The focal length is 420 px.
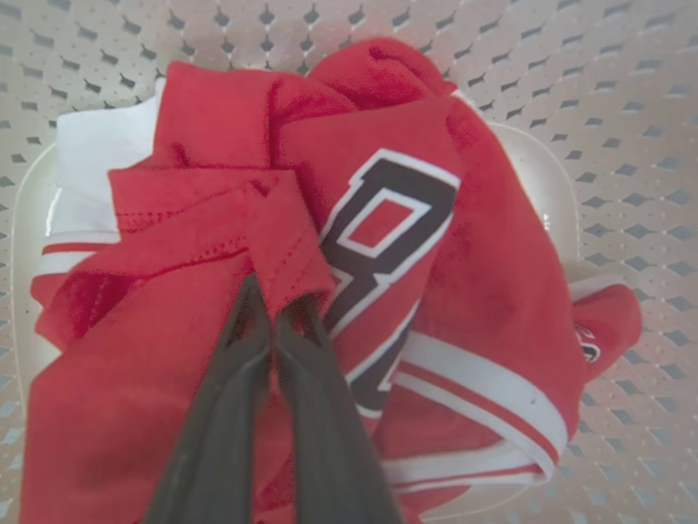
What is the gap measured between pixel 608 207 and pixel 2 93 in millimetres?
228

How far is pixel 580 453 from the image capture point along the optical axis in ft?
0.680

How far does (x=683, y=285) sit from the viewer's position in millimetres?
166

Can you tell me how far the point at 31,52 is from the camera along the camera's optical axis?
0.348 ft

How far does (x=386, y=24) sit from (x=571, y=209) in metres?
0.127

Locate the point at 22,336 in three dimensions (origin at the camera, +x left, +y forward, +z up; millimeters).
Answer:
(146, 167, -34)

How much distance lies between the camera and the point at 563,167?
190 mm

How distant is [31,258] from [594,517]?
0.268 metres

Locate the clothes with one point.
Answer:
(482, 287)

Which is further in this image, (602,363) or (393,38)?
(602,363)

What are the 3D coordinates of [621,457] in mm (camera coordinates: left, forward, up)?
(-113, 189, -82)

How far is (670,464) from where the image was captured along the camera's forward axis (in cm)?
17.0

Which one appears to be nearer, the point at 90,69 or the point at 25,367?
the point at 90,69

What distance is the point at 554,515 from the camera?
0.203 m

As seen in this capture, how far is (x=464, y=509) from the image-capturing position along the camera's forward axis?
0.697ft

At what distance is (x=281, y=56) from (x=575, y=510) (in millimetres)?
224

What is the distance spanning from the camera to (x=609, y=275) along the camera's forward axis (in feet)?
0.628
